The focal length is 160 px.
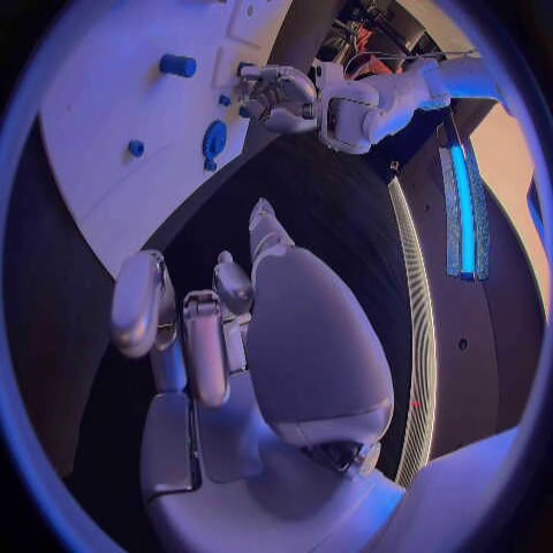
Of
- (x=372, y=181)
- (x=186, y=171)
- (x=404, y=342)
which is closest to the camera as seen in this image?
(x=186, y=171)

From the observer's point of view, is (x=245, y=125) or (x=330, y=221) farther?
(x=330, y=221)

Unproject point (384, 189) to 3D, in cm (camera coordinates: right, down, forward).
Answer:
(191.8, -118.3, 209.1)

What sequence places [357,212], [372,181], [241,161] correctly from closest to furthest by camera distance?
1. [241,161]
2. [357,212]
3. [372,181]

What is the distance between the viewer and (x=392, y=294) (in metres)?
1.105

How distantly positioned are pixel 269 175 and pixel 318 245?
521 mm

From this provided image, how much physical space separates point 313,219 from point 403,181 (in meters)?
2.532

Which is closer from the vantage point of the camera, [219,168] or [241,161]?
[219,168]

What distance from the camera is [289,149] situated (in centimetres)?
127.0

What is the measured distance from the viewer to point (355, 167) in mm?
1818

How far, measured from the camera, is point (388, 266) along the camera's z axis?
1.224 meters

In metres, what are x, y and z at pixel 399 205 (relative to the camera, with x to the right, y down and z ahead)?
(2.090, -0.926, 1.947)

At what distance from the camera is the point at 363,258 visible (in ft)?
3.567

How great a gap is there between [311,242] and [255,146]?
0.575 m

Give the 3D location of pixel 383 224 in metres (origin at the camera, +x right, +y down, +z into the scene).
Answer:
(1.294, -0.484, 1.502)

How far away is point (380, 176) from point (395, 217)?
94.8 centimetres

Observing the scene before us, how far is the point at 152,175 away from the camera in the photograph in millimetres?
157

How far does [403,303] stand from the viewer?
1.146 meters

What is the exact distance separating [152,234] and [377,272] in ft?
4.567

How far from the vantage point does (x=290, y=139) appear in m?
1.364

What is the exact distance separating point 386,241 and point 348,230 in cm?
67.1

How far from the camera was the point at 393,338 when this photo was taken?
93.7cm
